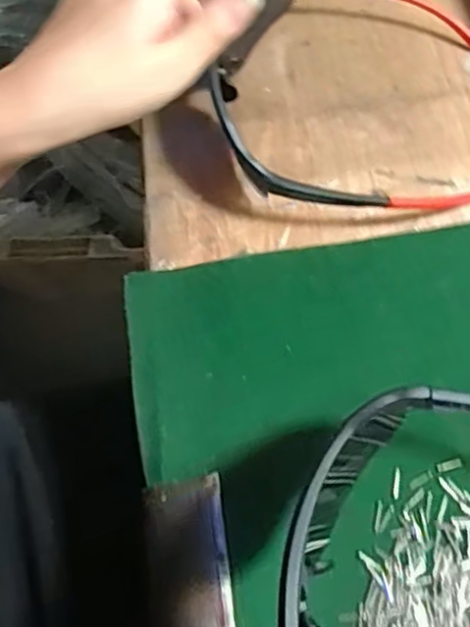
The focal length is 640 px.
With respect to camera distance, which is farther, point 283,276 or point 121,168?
point 121,168

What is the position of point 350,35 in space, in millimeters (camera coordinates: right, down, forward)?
(76, -187, 401)

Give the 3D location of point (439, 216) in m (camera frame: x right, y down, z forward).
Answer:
(0.119, -0.056, 0.363)

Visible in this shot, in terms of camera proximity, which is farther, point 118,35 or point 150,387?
point 150,387

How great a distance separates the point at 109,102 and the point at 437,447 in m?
0.226

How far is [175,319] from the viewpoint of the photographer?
0.362 metres

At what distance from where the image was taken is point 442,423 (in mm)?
332

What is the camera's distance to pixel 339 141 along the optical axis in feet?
1.250

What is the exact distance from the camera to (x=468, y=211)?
36.1 centimetres

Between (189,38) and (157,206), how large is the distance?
0.124 meters

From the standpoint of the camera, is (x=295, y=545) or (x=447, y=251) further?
(x=447, y=251)

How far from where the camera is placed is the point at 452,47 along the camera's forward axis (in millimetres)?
386

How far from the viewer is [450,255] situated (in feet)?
1.158

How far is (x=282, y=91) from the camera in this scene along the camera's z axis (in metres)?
0.393

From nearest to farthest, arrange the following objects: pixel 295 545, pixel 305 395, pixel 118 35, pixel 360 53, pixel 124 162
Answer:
pixel 295 545 → pixel 118 35 → pixel 305 395 → pixel 360 53 → pixel 124 162

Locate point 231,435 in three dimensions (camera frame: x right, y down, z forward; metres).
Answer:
(0.000, 0.055, 0.346)

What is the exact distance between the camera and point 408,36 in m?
0.395

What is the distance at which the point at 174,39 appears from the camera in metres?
0.277

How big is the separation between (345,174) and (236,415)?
14.7cm

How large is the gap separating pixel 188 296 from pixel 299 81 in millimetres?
155

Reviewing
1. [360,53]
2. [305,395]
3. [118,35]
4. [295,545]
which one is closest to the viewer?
[295,545]

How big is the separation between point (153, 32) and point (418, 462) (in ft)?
0.785
